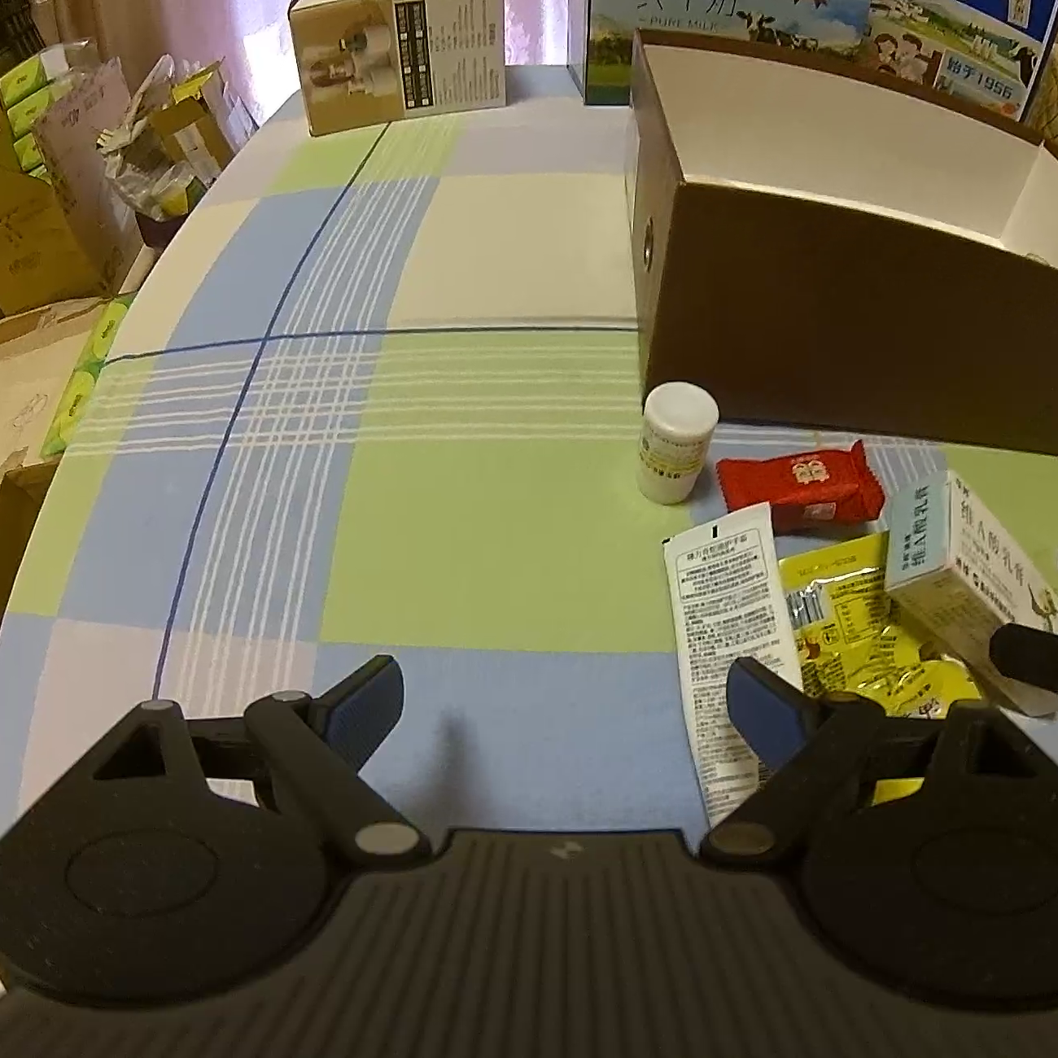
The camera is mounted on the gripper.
**Question:** Which horizontal direction must the red packet at (x=810, y=487) itself travel to be centred in the picture?
**Answer:** left

**Question:** Given that the red packet at (x=810, y=487) won't move, must the beige box at (x=372, y=63) go left or right to reach it?
**Answer:** right

**Question:** Judging by the image, which way, down or up, should the small white bottle at (x=679, y=417) go to reach the beige box at (x=372, y=63)?
**Answer:** up

**Question:** Going by the photo, to move the beige box at (x=372, y=63) to where the small white bottle at (x=679, y=417) is, would you go right or left?
**Answer:** right

**Question:** Looking at the frame, which way is the beige box at (x=372, y=63) from the red packet at (x=810, y=487), up or down?
**Answer:** up

**Question:** would the small white bottle at (x=679, y=417) travel farther from the camera or closer to it on its way to the beige box at (x=372, y=63)?
**Answer:** farther

